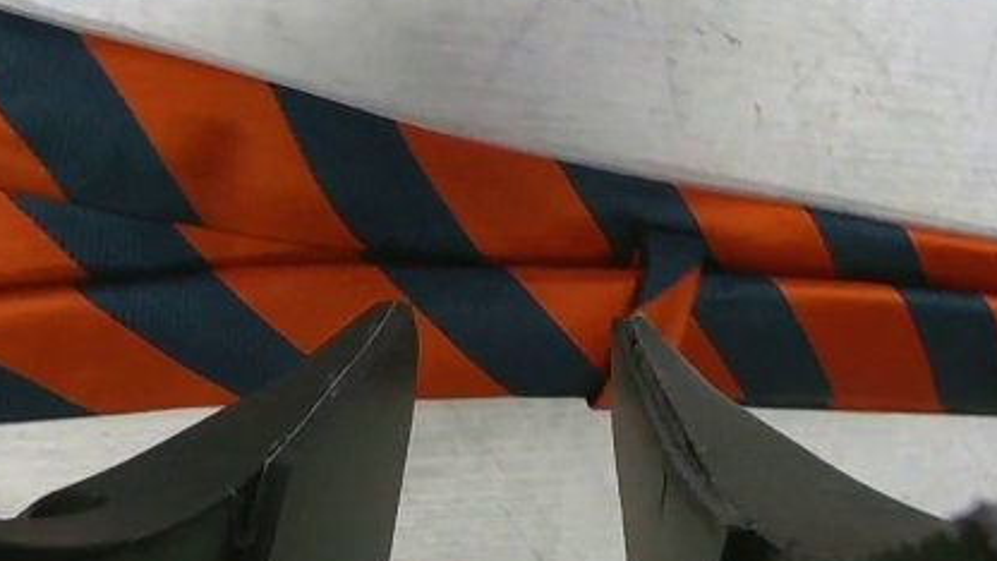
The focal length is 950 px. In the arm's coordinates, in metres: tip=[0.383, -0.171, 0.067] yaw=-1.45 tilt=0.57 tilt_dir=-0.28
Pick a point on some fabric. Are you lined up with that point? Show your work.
Fabric: pixel (44, 219)
Going straight down, the gripper lands at: (464, 229)
Gap right in the image ≈ -0.079 m
Gap up in the image ≈ 0.008 m
Image right, in the arm's axes = (cos(yaw), sin(yaw)) = (cos(-1.45), sin(-1.45)) = (0.121, -0.993)
Image up, in the arm's axes = (-sin(yaw), cos(yaw)) = (0.993, 0.121)
Move = gap right × image right + gap up × image up = -0.079 × (0.121, -0.993) + 0.008 × (0.993, 0.121) = (-0.002, 0.079) m
Goal = tip + move = (0.383, -0.171) + (-0.002, 0.079) = (0.381, -0.092) m
Distance to move = √((-0.002)² + 0.079²) = 0.079 m
Lined up (within 0.02 m)? 0.079 ≥ 0.02, so no
